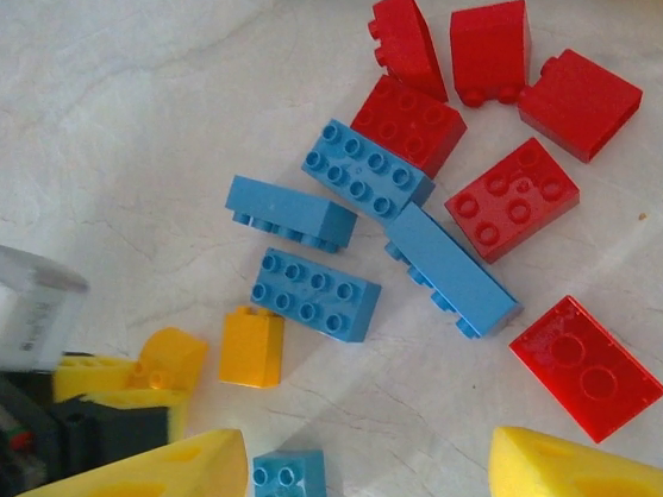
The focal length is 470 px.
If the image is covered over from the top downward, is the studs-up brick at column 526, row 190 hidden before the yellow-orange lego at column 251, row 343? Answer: Yes
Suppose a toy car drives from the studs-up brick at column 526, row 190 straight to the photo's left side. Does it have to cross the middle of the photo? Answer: Yes
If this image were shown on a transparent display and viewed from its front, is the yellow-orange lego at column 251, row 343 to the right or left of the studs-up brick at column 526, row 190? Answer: Left
